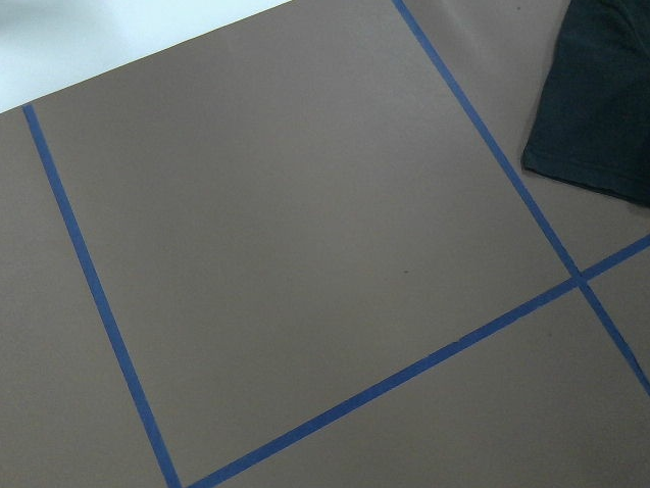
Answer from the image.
The camera's distance to the spot at pixel (340, 392) comes out to 410 millimetres.
In camera coordinates, the spot at pixel (257, 52) has a depth of 500 millimetres.
Of the spot at pixel (606, 143) and the spot at pixel (339, 367), the one sitting further away is the spot at pixel (606, 143).
From where the picture was taken, the spot at pixel (615, 398) is about 418 millimetres away.
The image puts the spot at pixel (416, 296) at a depth of 436 millimetres.
The range from the camera to the spot at pixel (320, 333) is 423 millimetres.
